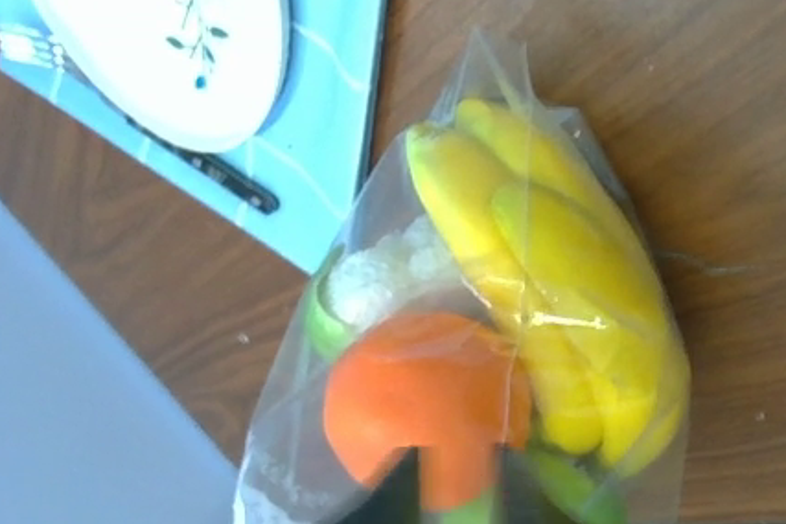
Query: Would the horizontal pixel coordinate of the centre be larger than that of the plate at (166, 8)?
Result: Yes
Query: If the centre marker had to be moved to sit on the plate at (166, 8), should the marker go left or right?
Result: Left
